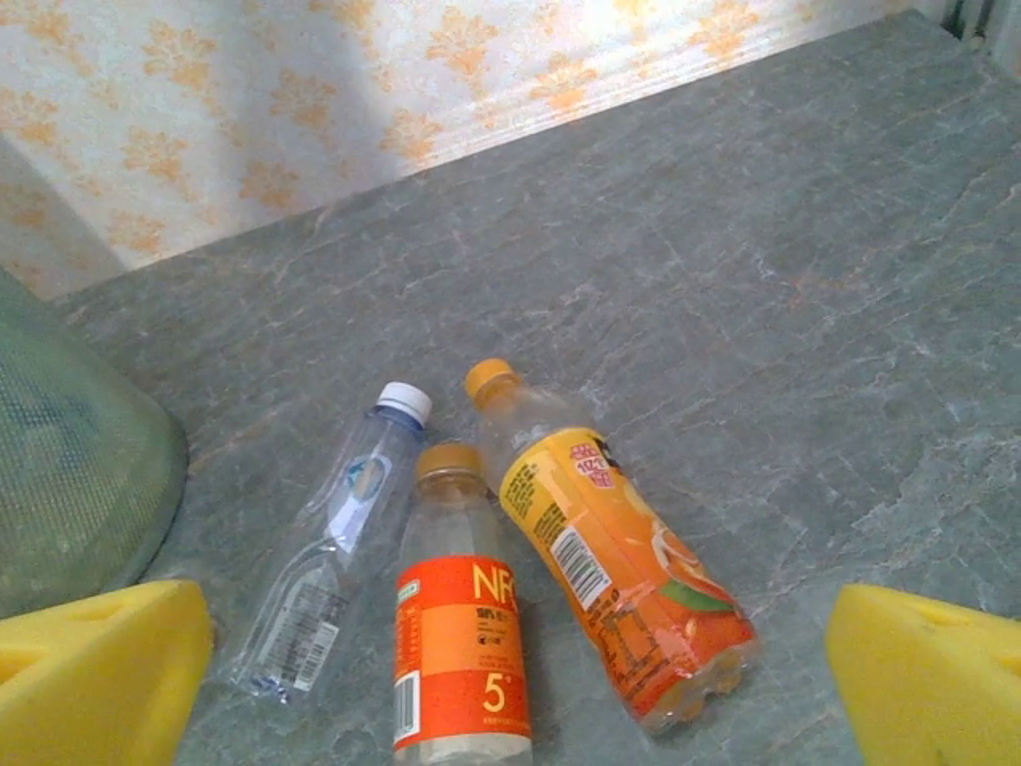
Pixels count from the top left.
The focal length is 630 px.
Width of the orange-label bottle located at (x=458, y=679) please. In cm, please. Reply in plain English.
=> In reality, the orange-label bottle located at (x=458, y=679) is 5.5 cm wide.
